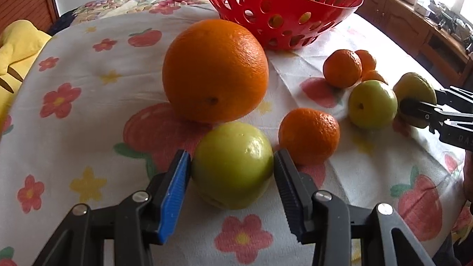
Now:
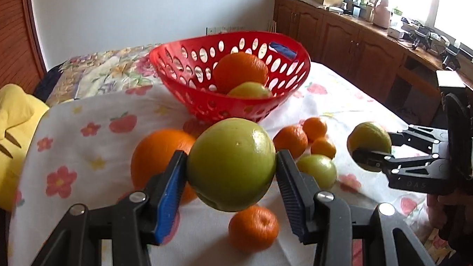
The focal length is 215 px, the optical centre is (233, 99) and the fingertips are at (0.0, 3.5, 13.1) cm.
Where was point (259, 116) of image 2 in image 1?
[310, 35]
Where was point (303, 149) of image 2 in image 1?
[357, 77]
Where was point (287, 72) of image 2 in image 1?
[333, 2]
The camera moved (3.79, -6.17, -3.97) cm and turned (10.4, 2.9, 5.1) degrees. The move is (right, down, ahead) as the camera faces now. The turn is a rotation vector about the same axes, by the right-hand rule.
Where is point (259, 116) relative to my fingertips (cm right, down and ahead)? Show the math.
In image 1: (310, 35)
Lens distortion: too large to triangulate
Depth ≈ 28.9 cm
Right of the camera = (x − centre x) × depth ÷ focal length = (259 − 233) × 28.9 ÷ 215 = 3.5 cm
Down from the camera = (y − centre y) × depth ÷ focal length = (116 − 99) × 28.9 ÷ 215 = 2.3 cm
Offset = (right, down, depth) − fingertips = (3.5, 2.3, 28.9) − (0.0, 3.5, 13.1) = (3.5, -1.2, 15.8) cm
Is that point where the fingertips would close? no
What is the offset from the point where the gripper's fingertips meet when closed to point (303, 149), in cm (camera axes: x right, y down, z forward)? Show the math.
In image 1: (357, 77)
Lens distortion: too large to triangulate
Depth ≈ 25.8 cm
Right of the camera ≈ 8.9 cm
Down from the camera ≈ 6.3 cm
Offset = (right, down, depth) − fingertips = (8.9, 6.3, 25.8) − (0.0, 3.5, 13.1) = (8.9, 2.8, 12.7) cm
Is that point where the fingertips would close? no
